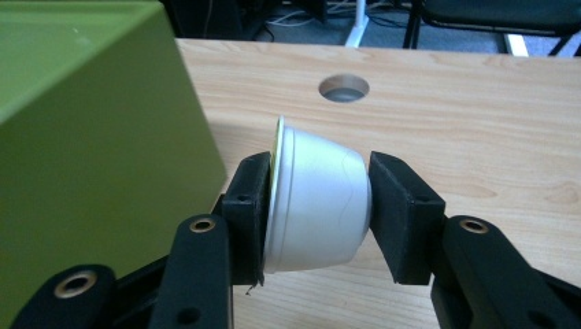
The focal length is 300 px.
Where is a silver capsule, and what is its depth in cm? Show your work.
Position in the image: (318, 199)
Endpoints: (313, 268), (325, 139)
Size in the image = √((325 - 313)² + (268 - 139)²) = 130 px
Physical size ≈ 4.0 cm
Distance from the camera = focal length × physical size / size in the image = 300 × 4.0 / 130 = 9.2 cm
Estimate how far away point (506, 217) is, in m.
0.186
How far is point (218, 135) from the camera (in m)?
0.268
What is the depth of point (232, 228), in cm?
7.3
